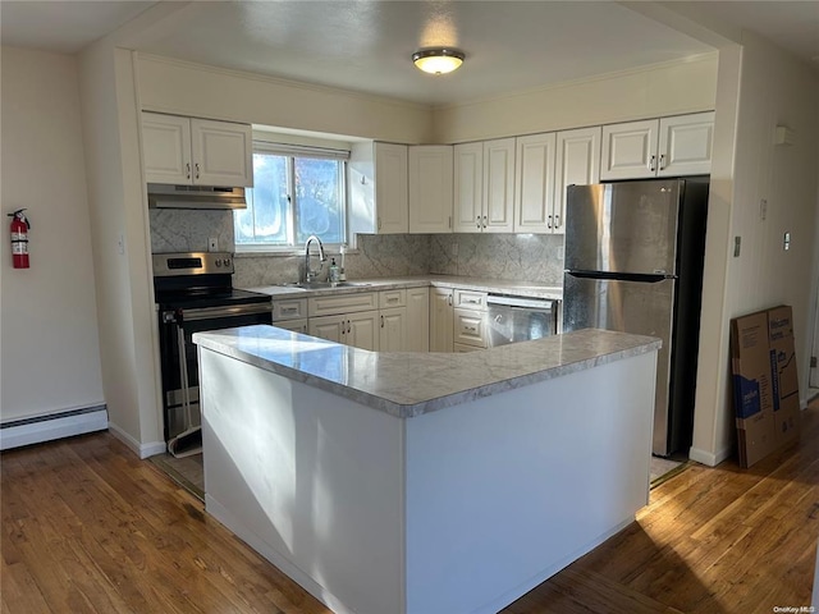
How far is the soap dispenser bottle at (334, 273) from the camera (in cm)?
469.1
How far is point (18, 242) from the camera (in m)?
3.467
